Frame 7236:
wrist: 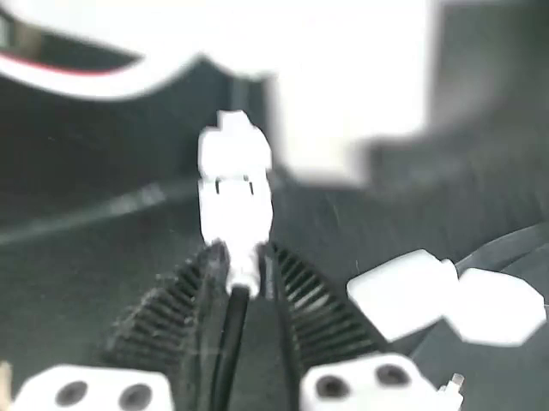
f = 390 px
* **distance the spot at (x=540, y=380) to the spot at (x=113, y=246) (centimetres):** 29.7
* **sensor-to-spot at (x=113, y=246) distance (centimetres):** 19.2
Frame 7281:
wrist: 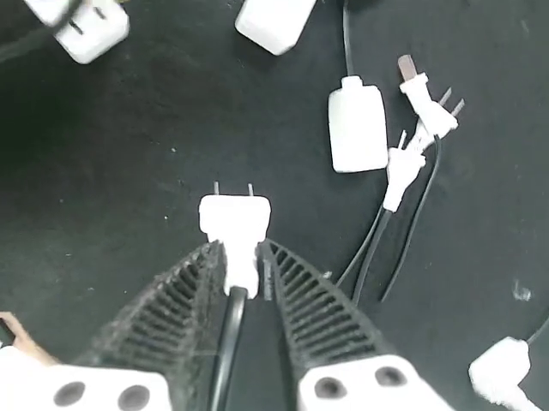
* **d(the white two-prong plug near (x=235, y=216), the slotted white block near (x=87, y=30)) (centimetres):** 11.8
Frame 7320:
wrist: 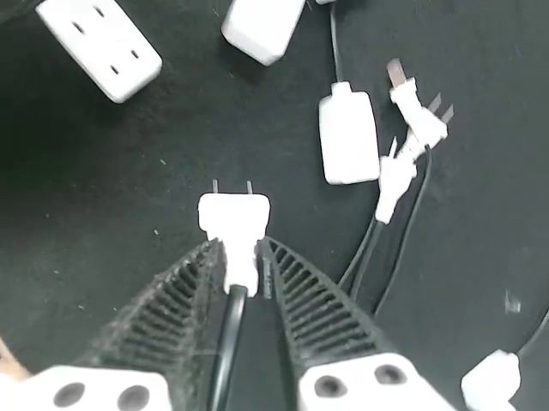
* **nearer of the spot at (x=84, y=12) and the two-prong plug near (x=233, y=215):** two-prong plug near (x=233, y=215)
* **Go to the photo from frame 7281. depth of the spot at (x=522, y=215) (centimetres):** 32.3
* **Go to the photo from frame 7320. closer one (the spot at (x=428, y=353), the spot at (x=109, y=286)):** spot at (x=109, y=286)
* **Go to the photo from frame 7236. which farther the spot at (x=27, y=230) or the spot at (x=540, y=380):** spot at (x=540, y=380)
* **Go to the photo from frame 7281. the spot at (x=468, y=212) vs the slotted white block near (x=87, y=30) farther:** spot at (x=468, y=212)
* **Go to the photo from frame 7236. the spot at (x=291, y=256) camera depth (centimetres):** 12.1
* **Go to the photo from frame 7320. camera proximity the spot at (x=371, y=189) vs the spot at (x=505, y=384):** spot at (x=371, y=189)
